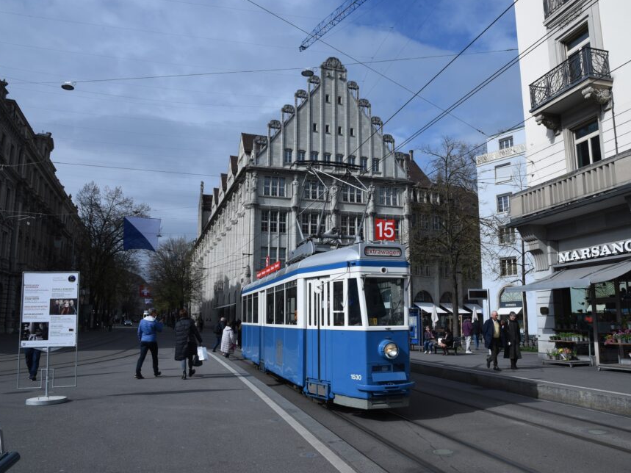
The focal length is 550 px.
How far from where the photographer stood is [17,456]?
4712mm

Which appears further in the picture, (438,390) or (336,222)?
(336,222)

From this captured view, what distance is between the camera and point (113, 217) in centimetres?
5153

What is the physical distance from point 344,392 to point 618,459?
13.5 feet

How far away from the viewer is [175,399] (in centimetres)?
1062

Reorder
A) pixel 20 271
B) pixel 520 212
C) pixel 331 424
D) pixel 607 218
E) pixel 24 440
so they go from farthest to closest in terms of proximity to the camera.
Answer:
pixel 20 271
pixel 520 212
pixel 607 218
pixel 331 424
pixel 24 440

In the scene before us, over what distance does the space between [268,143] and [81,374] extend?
135 ft

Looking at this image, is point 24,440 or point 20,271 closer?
point 24,440

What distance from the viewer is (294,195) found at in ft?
178

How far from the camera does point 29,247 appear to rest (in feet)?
181

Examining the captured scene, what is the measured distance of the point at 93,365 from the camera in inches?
713

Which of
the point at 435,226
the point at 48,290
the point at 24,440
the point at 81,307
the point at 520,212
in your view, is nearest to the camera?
the point at 24,440

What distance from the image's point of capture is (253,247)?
52.6m

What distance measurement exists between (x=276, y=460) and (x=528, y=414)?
5524 mm

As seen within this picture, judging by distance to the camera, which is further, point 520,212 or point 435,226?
point 435,226

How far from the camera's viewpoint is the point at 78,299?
1117 centimetres

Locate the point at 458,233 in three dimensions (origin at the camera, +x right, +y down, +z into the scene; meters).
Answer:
(7.58, -0.18, 28.76)

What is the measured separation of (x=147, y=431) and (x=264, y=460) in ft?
7.50

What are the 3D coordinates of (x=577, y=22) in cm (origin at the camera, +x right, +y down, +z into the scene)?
(870, -710, 1781)

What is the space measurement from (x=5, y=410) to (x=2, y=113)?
41.2m

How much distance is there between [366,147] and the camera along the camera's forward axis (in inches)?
2247

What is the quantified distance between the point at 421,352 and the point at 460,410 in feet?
52.8

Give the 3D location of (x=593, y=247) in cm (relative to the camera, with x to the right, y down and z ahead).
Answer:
(868, 35, 1678)
